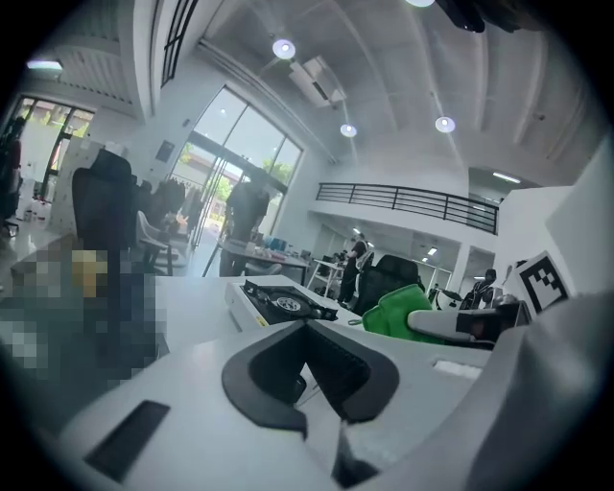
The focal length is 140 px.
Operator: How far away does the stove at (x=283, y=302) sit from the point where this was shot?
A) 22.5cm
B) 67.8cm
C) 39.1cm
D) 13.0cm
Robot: C
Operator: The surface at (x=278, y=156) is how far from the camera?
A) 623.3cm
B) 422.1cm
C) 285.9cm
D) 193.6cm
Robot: B
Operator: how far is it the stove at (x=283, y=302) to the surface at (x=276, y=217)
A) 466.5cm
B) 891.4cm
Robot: A
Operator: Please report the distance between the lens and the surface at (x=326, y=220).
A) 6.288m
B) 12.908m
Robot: A
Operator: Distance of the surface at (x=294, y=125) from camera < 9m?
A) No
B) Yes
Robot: B
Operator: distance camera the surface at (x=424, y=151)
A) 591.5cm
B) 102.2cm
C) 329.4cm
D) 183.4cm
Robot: C
